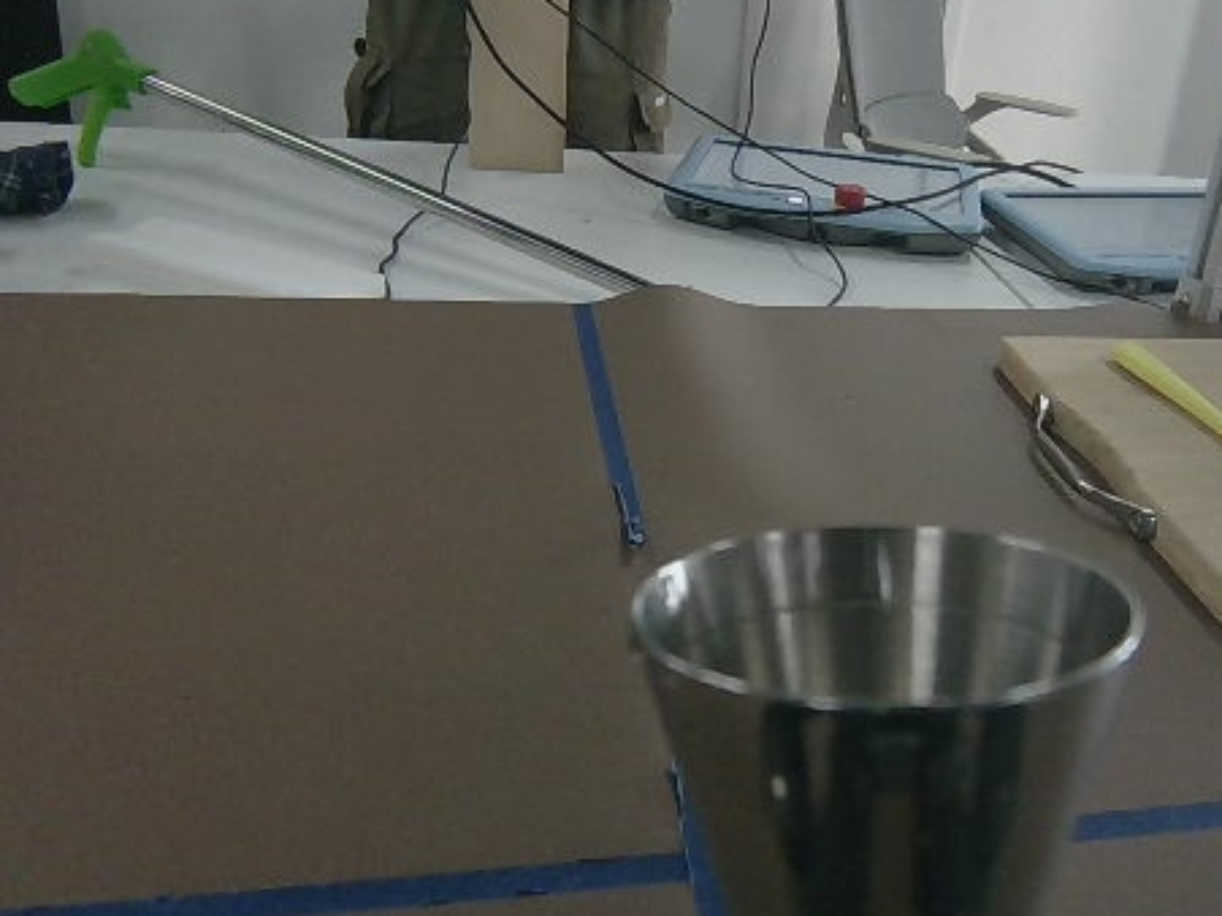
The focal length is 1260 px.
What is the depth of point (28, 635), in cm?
39.8
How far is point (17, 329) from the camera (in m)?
0.59
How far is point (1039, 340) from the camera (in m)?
0.67
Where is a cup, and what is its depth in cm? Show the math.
Pixel: (884, 749)
Endpoints: (681, 775), (1085, 775)
Apparent span = 1085 - 681 = 404 px
True span: about 6.0 cm
Depth = focal length * true span / apparent span = 1260 * 6.0 / 404 = 18.7 cm
